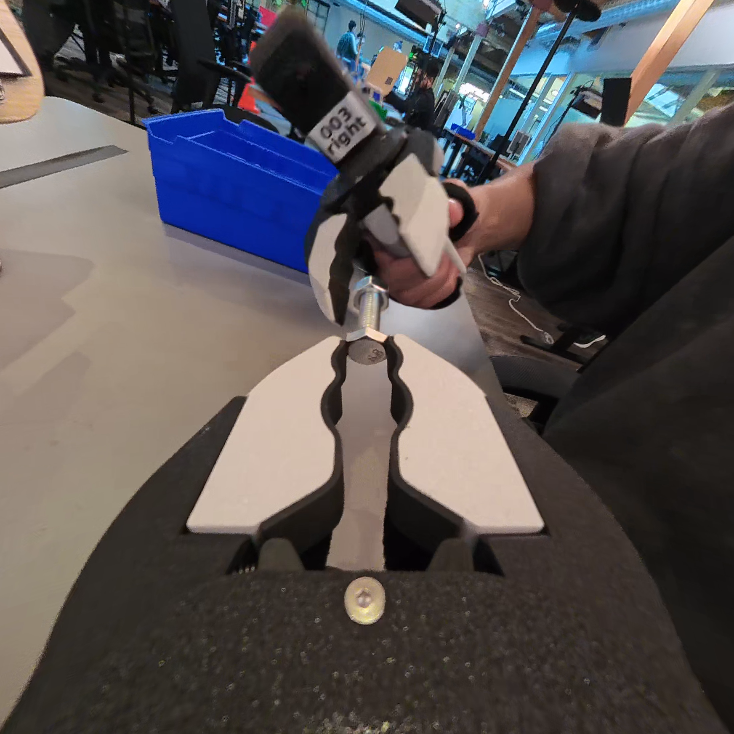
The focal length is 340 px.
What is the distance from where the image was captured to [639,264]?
0.344 metres

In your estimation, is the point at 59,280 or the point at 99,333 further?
the point at 59,280

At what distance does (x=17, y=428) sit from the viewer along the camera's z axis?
19.6cm

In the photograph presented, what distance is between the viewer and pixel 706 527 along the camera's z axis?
0.783 ft

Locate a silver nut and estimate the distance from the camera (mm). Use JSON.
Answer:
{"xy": [366, 286], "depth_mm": 152}

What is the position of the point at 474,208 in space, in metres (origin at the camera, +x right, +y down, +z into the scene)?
(0.076, -0.112, 0.236)

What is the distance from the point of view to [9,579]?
0.152 m

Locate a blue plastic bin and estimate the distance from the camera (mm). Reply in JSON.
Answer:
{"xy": [237, 187], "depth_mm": 373}

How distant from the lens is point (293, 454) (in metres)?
0.077

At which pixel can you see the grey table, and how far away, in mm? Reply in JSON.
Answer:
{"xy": [97, 354], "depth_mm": 250}

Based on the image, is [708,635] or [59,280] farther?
[59,280]

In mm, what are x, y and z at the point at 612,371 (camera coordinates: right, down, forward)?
(254, 4, 346)

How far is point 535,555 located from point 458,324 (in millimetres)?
466

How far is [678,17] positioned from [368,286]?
474.9 cm

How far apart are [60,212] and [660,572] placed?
2.089 ft

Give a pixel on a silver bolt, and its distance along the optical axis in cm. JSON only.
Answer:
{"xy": [368, 312], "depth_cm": 14.6}

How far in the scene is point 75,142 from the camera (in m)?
0.482

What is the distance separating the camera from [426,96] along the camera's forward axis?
3.096 meters

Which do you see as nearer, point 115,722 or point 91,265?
point 115,722

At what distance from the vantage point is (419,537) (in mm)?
73

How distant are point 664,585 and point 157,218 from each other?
612 millimetres
